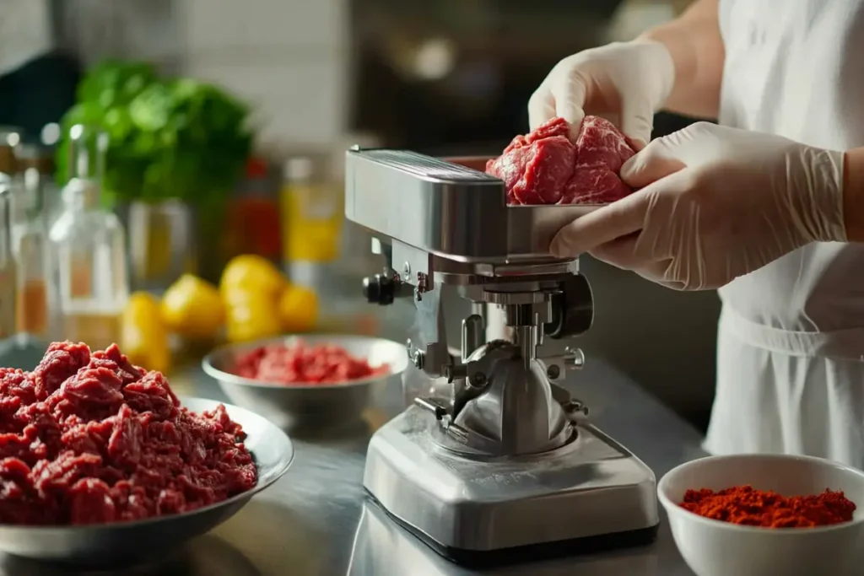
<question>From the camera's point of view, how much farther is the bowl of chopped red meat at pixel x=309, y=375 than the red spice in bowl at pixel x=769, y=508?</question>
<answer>0.42 m</answer>
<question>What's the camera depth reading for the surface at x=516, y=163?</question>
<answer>1.17 m</answer>
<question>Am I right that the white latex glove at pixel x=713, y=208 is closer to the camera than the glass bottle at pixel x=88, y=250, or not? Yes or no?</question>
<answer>Yes</answer>
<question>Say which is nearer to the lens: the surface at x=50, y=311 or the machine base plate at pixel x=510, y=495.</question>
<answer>The machine base plate at pixel x=510, y=495</answer>
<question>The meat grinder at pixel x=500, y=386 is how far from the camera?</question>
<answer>1.19 m</answer>
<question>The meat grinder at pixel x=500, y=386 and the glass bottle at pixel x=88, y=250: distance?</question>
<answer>0.68 m</answer>
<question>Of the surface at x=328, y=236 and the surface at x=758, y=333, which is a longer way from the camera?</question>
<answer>The surface at x=328, y=236</answer>
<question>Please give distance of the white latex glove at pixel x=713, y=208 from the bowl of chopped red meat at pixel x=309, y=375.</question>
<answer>0.51 m</answer>
